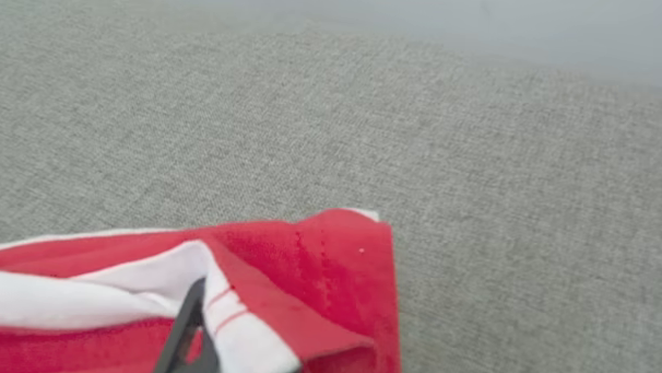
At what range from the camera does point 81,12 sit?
0.223 metres

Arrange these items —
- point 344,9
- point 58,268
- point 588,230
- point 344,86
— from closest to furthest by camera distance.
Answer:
point 58,268
point 588,230
point 344,86
point 344,9

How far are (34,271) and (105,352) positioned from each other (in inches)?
1.25

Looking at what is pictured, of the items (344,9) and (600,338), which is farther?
(344,9)

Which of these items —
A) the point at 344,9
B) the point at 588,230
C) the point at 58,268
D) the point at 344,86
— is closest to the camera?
the point at 58,268

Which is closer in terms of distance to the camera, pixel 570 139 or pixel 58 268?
pixel 58 268

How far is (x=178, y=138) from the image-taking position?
0.175 metres

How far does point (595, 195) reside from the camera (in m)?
0.169

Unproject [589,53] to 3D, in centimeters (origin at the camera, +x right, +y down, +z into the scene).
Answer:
(19.0, -9.9, 44.6)

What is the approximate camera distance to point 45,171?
6.43 inches

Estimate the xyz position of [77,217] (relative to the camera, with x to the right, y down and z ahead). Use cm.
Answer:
(-7.7, 0.9, 15.3)

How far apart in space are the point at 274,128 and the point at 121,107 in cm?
5.6

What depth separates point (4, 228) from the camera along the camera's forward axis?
0.149 metres

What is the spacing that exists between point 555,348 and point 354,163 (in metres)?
0.074

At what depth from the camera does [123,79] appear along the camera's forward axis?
19.4cm

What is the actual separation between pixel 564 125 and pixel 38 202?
0.169m

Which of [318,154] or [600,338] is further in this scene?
[318,154]

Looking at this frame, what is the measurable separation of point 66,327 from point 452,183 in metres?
0.116

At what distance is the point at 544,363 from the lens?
135 mm

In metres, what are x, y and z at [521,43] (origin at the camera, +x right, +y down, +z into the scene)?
(0.147, -0.112, 0.462)

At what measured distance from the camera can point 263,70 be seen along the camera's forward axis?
0.201m

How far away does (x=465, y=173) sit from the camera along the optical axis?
172 mm

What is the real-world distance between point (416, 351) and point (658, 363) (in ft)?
0.181
